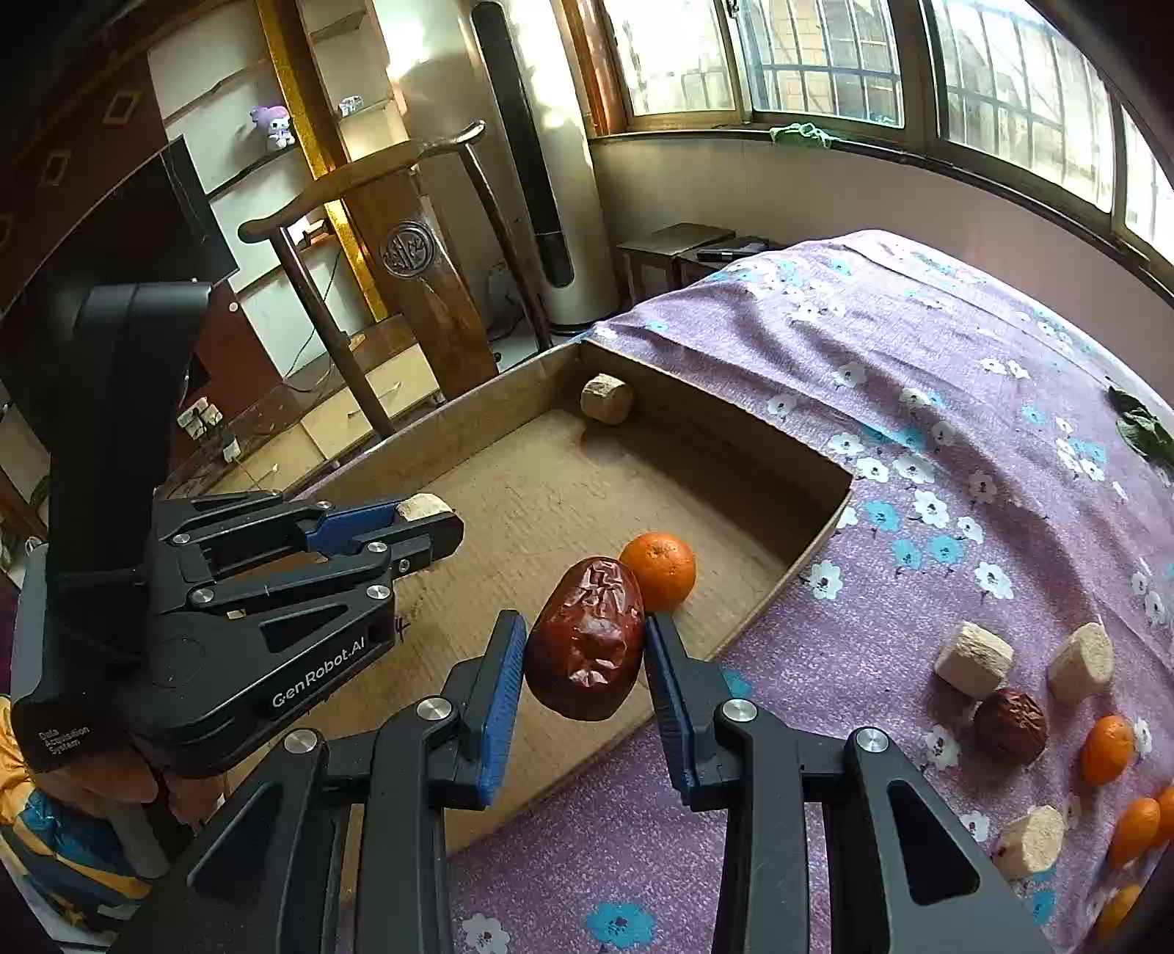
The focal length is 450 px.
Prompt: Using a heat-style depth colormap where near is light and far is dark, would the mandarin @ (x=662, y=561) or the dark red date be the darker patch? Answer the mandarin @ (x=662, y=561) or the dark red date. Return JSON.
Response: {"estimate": "the mandarin"}

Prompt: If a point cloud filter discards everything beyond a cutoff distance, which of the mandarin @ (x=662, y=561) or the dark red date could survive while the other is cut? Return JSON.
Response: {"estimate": "the dark red date"}

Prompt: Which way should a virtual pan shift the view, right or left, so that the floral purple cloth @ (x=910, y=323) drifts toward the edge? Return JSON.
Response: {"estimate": "left"}

